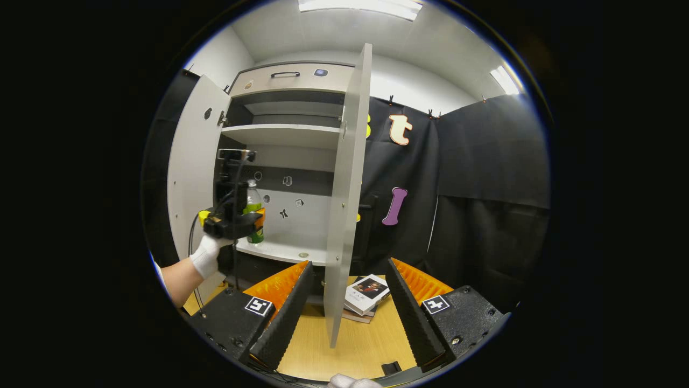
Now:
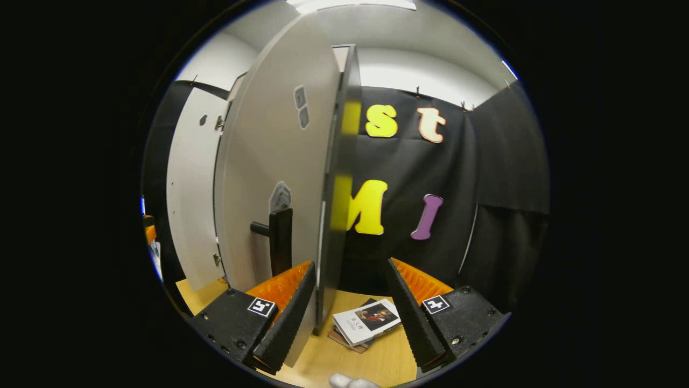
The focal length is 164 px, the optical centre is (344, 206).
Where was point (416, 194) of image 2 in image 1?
[386, 187]
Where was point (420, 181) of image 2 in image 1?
[388, 177]
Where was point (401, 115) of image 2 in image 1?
[375, 121]
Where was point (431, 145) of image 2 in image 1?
[398, 147]
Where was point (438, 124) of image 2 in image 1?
[406, 129]
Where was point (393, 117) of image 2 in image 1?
[368, 122]
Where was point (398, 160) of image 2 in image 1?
[371, 159]
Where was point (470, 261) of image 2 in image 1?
[436, 242]
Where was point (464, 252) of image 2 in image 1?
[429, 234]
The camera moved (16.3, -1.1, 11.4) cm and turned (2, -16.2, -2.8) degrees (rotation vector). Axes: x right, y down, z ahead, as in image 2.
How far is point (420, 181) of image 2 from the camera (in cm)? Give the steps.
Match in image 1: (388, 177)
Lens distortion: too large to triangulate
Estimated depth ≈ 78.4 cm
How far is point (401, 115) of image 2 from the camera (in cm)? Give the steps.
Match in image 1: (375, 121)
Lens distortion: too large to triangulate
Estimated depth ≈ 73.4 cm
